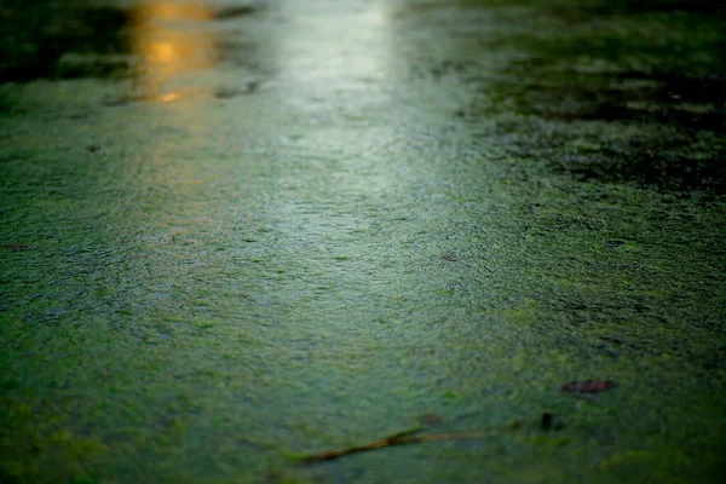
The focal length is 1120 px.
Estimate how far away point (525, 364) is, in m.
1.42
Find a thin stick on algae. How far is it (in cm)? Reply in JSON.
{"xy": [390, 442], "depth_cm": 127.8}
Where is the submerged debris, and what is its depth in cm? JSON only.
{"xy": [588, 386], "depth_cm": 137.3}
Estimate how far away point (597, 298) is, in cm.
160.0
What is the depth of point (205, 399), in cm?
136.1
